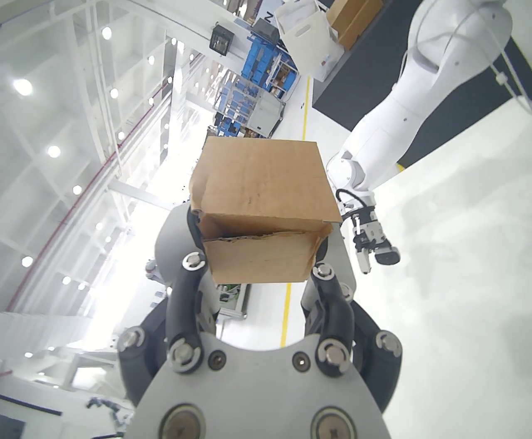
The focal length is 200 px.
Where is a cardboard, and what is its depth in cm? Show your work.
Position in the image: (263, 201)
Edges: (192, 210), (337, 208)
Size in pixels = sqrt((337 - 192)^2 + (210 - 208)^2) = 145 px
Physical size ≈ 7.4 cm
Depth = focal length * physical size / size in pixels = 200 * 7.4 / 145 = 10.2 cm
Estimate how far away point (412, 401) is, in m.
0.407
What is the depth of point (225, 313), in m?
3.019
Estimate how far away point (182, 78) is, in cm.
685.4
